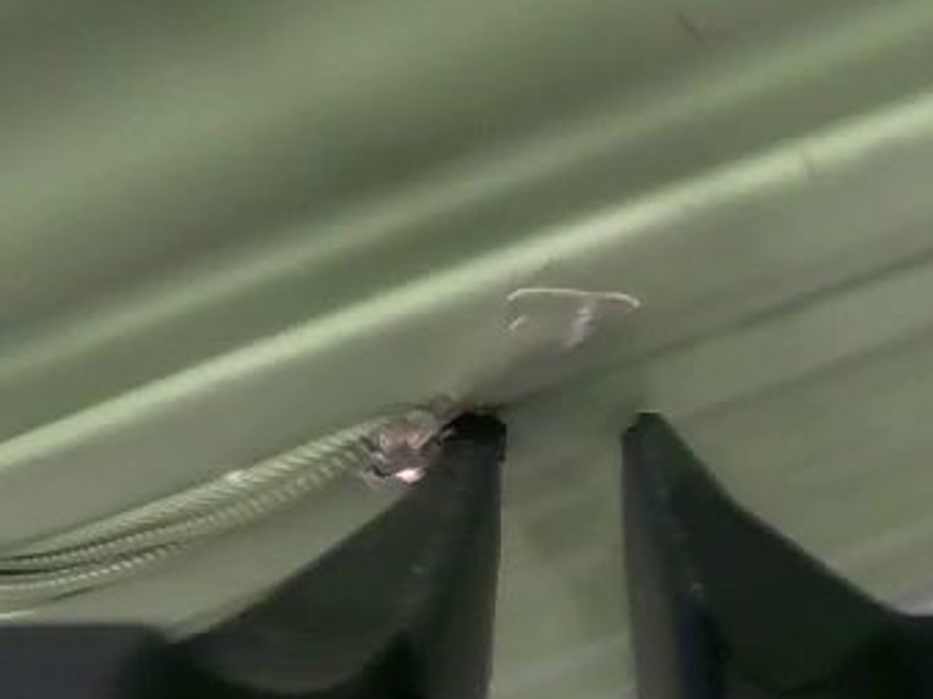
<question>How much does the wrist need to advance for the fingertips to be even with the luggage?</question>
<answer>2.2 cm.</answer>
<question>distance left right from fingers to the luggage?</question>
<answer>Right 3.7 cm.</answer>
